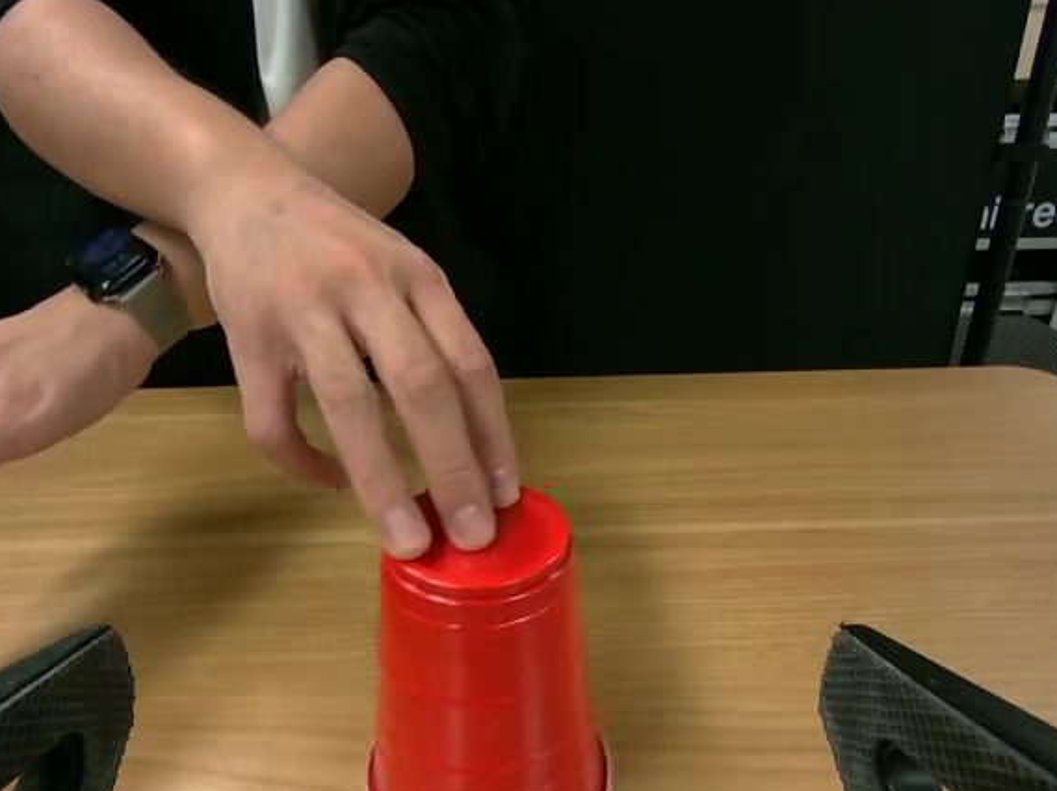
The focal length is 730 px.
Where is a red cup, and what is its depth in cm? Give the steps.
Location: (487, 747)
Edges: (381, 667), (586, 667)
Apparent size = 586 − 381 = 205 px
Physical size ≈ 6.9 cm
Depth = focal length × physical size ÷ apparent size = 730 × 6.9 ÷ 205 = 24.6 cm
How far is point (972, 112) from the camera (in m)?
0.752
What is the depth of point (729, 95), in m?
0.733
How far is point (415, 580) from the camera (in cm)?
21.9
